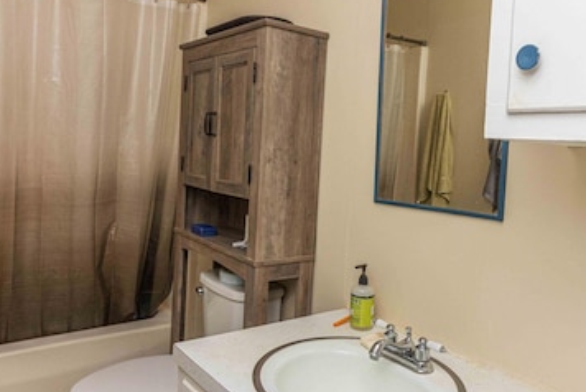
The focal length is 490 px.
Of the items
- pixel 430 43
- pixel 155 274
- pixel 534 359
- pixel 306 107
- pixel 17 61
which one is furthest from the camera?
pixel 155 274

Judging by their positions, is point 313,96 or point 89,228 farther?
point 89,228

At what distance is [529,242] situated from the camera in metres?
1.04

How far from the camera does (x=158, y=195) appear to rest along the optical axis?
2246 mm

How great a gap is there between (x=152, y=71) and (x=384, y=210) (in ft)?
4.30

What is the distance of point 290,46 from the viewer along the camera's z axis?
1480 mm

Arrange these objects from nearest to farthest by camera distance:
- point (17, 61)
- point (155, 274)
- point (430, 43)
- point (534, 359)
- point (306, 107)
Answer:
point (534, 359) < point (430, 43) < point (306, 107) < point (17, 61) < point (155, 274)

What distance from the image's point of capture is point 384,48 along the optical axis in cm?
135

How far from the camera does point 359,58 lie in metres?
1.43

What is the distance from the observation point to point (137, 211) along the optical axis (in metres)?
2.18

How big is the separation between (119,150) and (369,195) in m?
1.22

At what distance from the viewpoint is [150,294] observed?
2291 millimetres

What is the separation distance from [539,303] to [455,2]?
716 mm

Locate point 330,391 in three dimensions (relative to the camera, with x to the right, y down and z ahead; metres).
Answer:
(0.09, 0.47, 1.18)

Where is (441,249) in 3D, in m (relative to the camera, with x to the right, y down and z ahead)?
(0.37, 0.13, 1.23)

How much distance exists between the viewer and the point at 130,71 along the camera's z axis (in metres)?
2.13

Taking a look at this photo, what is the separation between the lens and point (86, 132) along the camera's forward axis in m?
2.06

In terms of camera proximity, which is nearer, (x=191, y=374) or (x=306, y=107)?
(x=191, y=374)

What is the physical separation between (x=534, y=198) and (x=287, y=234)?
74cm

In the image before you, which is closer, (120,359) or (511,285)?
(511,285)

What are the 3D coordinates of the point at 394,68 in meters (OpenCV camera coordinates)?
(0.27, -0.34, 1.32)

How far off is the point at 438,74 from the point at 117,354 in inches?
70.8

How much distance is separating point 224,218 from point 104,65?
2.65 ft
